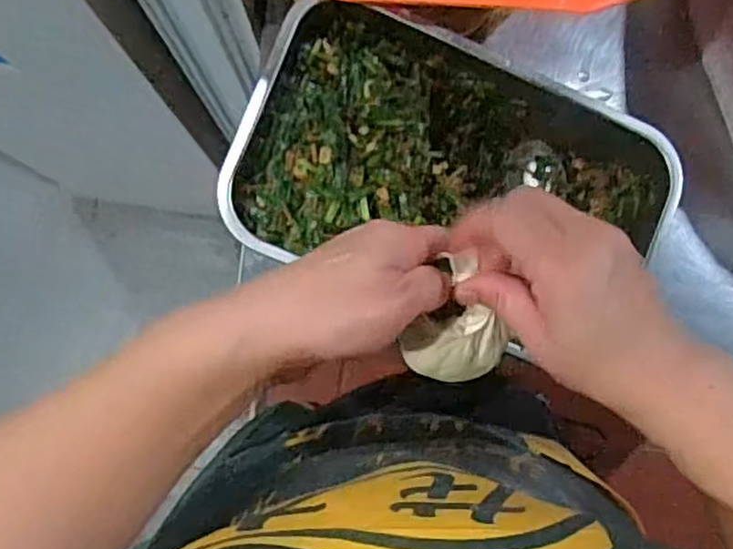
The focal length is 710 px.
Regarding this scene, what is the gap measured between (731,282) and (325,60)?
375 millimetres

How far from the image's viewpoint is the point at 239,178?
1.516 feet

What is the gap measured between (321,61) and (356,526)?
1.072 feet

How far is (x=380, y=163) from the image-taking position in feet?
1.529

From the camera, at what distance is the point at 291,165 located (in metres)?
0.468

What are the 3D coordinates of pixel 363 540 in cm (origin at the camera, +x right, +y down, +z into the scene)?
(0.0, 8.9, 23.0)

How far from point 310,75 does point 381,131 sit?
56 millimetres

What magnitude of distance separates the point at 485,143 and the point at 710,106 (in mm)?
222

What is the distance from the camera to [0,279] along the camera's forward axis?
144.4 cm

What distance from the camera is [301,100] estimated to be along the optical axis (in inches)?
18.58

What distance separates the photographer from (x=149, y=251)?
146.7cm

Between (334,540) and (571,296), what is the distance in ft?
0.490

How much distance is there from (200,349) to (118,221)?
3.984 ft

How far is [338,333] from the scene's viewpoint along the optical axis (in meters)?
0.301

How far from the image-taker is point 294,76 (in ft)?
1.558

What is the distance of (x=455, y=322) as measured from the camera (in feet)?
1.191

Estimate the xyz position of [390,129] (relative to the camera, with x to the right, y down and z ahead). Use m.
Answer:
(0.019, -0.092, 0.474)

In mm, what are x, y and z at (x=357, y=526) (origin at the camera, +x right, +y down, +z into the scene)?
(-2, 87, 237)
